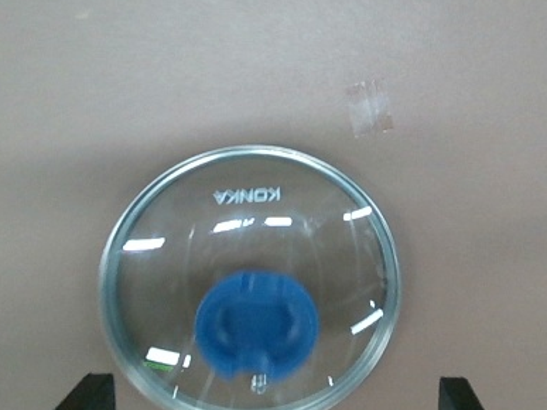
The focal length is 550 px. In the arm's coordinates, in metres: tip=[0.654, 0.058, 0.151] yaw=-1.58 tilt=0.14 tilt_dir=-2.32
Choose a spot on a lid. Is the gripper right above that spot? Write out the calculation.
Lid: at (250, 286)
Spot straight below the gripper: (267, 237)
Error right in the image ≈ -0.010 m
Error up in the image ≈ -0.015 m
Image right, in the arm's axes = (cos(yaw), sin(yaw)) = (cos(-1.58), sin(-1.58)) = (-0.009, -1.000)
Image up, in the arm's axes = (-sin(yaw), cos(yaw)) = (1.000, -0.009)
Move = error right × image right + error up × image up = -0.010 × (-0.009, -1.000) + (-0.015) × (1.000, -0.009) = (-0.015, 0.010) m
Goal = tip + move = (0.654, 0.058) + (-0.015, 0.010) = (0.639, 0.068) m
Length of the move = √((-0.015)² + 0.010²) = 0.018 m
Lined up (within 0.02 m)? 0.018 < 0.02, so yes
